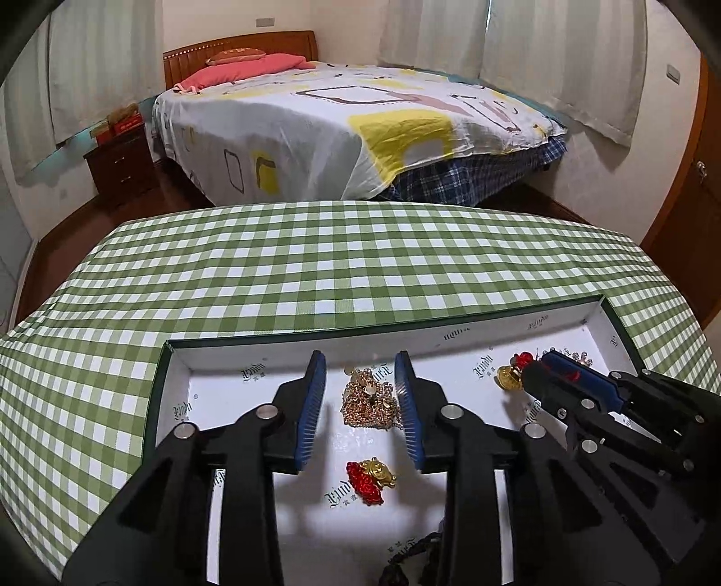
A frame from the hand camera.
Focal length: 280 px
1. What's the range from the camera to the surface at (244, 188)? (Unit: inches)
~22.9 inches.
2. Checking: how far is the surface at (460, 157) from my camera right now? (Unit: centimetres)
~45.3 centimetres.
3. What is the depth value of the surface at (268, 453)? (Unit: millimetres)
~65 millimetres.
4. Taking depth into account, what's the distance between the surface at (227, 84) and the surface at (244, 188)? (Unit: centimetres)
~111.0 centimetres.
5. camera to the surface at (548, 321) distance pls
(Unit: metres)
~0.177 metres.
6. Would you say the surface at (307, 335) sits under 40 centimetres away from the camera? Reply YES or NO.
YES.
